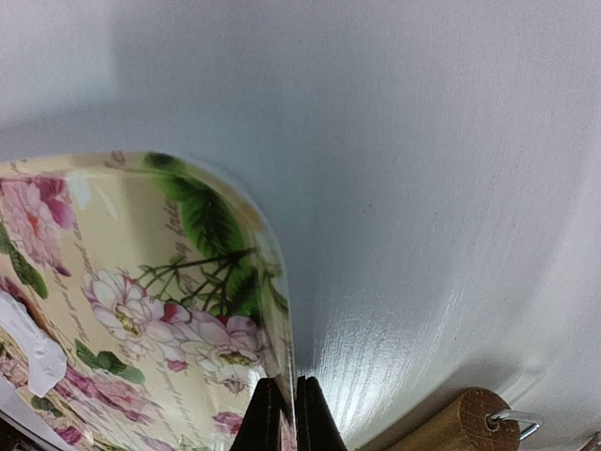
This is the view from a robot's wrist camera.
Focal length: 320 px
depth reading for the floral tray at (169, 262) ... 8 cm.
distance from camera to point (321, 215) ... 7 cm.
depth difference (point (378, 408) farther than point (89, 126)) ... 4 cm.
measured depth of point (177, 168) ... 6 cm.
point (301, 225) distance to camera ... 7 cm.
camera depth of point (141, 166) ... 6 cm.
